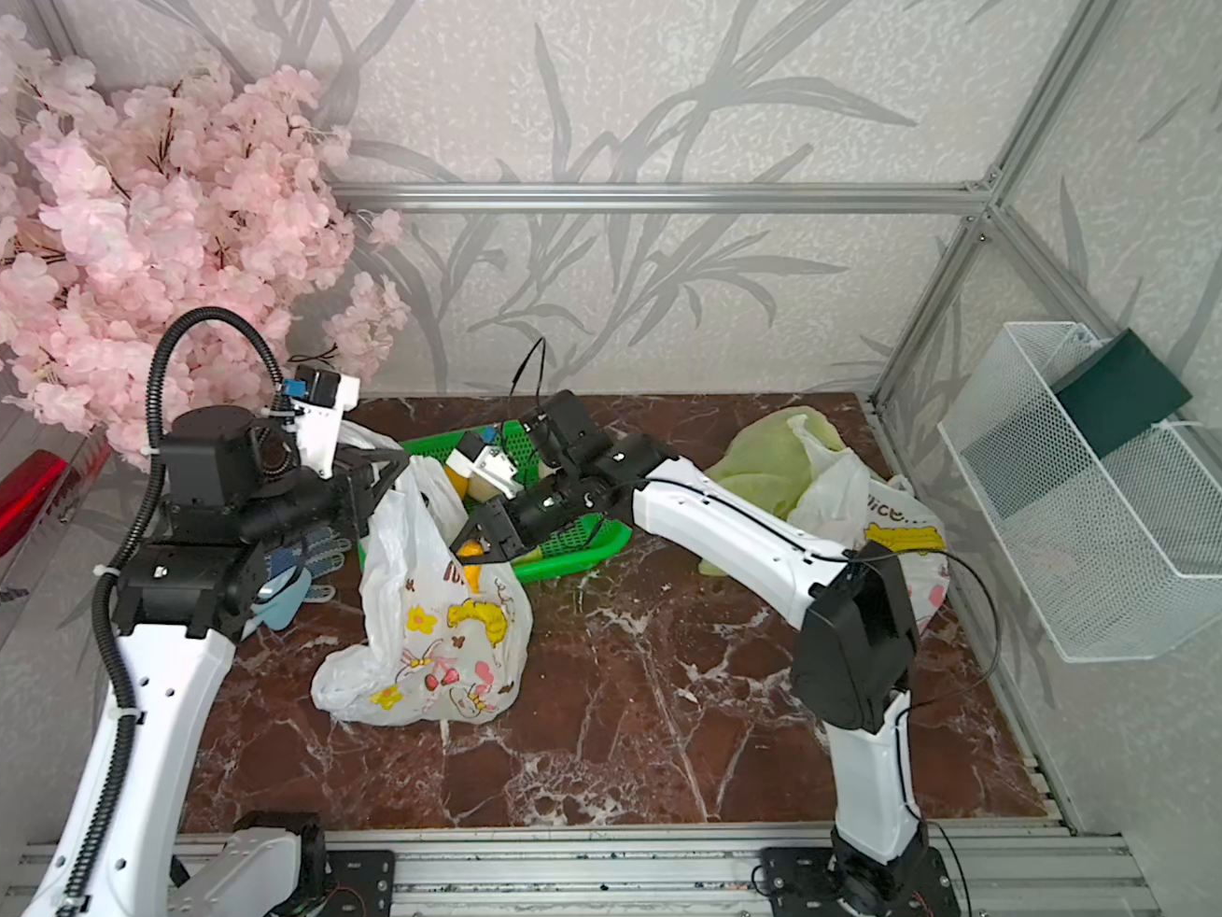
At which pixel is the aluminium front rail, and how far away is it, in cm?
(1018, 885), 76.4 cm
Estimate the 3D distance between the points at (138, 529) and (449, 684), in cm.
41.9
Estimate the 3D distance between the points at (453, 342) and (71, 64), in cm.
62.6
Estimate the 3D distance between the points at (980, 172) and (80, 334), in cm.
111.5
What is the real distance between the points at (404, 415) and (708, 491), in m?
0.73
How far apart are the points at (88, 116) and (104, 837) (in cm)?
66.1
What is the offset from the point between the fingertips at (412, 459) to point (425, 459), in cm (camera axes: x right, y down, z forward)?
0.2, 0.0, 7.2
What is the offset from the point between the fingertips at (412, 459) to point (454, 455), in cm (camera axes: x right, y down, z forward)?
3.2, -0.5, 8.8
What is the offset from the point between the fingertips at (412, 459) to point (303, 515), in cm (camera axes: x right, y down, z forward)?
-7.4, 4.6, -10.1
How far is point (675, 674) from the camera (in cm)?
91.0
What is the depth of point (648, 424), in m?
1.20
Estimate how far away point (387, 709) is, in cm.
79.1
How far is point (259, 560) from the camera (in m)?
0.52
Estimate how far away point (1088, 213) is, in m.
0.83
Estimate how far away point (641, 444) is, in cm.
65.5
